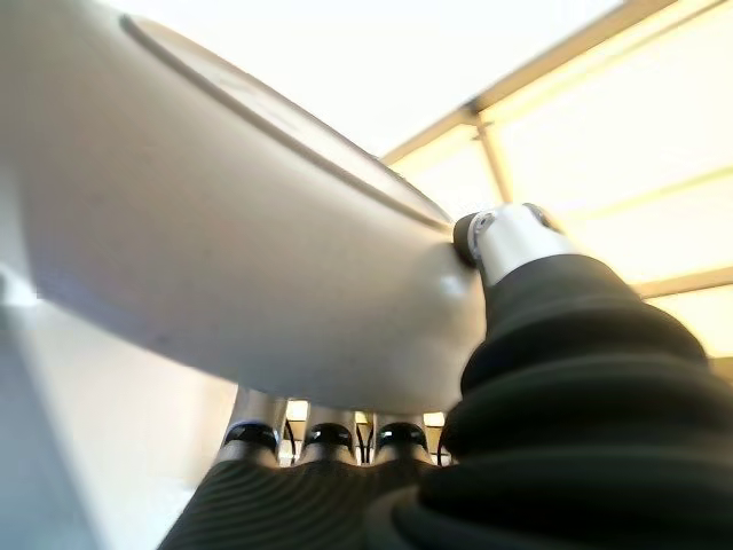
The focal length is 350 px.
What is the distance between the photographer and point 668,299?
0.623 metres
